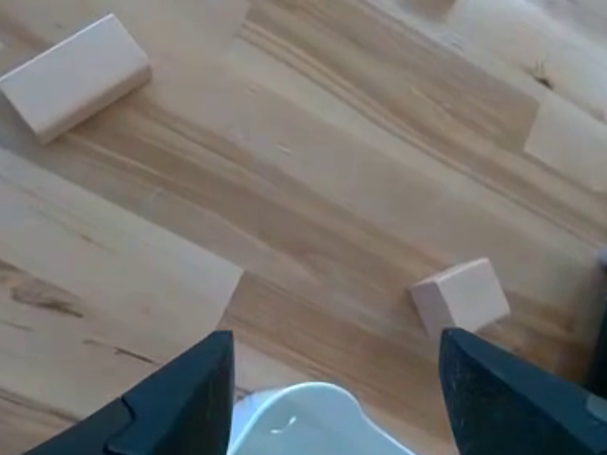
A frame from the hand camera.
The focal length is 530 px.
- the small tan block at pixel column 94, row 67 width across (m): 0.03
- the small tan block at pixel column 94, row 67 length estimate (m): 0.06
